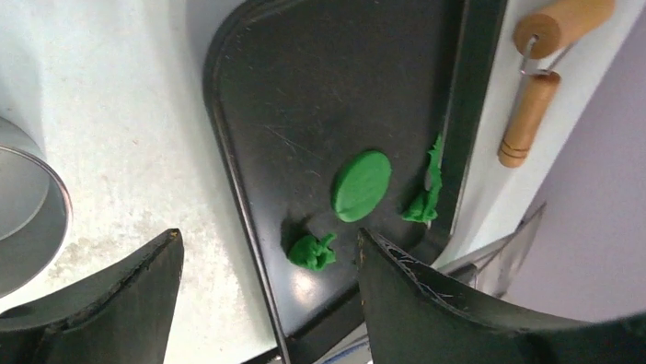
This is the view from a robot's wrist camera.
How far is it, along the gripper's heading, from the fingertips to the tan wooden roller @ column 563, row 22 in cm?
23.4 cm

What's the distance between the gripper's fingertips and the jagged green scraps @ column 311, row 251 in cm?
15.3 cm

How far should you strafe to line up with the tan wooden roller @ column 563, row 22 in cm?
right by 24.5 cm

